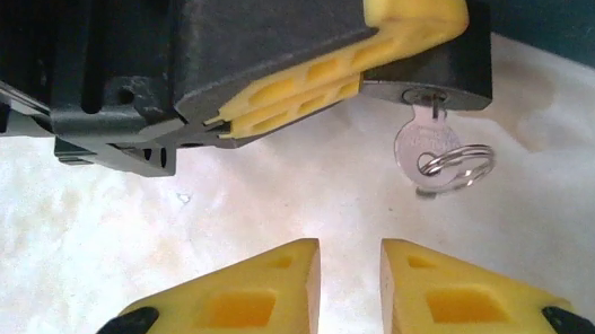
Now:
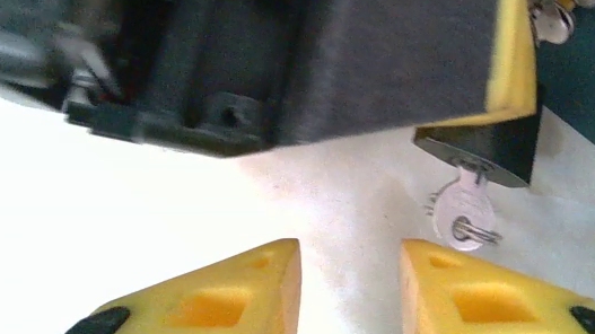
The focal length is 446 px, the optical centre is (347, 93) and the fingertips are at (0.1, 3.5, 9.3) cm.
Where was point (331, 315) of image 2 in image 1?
[352, 315]
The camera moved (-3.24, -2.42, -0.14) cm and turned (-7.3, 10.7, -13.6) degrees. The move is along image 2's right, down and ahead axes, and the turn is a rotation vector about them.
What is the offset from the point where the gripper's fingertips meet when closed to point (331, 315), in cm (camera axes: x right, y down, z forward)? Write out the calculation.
In image 1: (352, 315)
Lens distortion: small
With the camera's turn undone = (352, 315) rotated by (7.3, -10.7, 13.6) degrees = (226, 238)
Disparity in x = 226 - 331 = -105 px
Pixels from centre = 226 - 347 = -121 px
Depth = (focal length * move right - pixels from centre * move ahead) / disparity = (446 * (-3.24) - (-121) * (-0.14)) / (-105) = (-1445.04 - 16.94) / (-105) = -1461.98 / (-105) = 13.9 cm
Right of the camera = (x - centre x) * depth / focal length = (331 - 347) * 13.9 / 446 = -0.5 cm
Down from the camera = (y - centre y) * depth / focal length = (315 - 93) * 13.9 / 446 = 6.9 cm
Offset = (right, down, depth) - fingertips = (-0.5, 6.9, 13.9) - (0.1, 3.5, 9.3) = (-0.6, 3.4, 4.6) cm
Would closing now pinch that exact spot? no
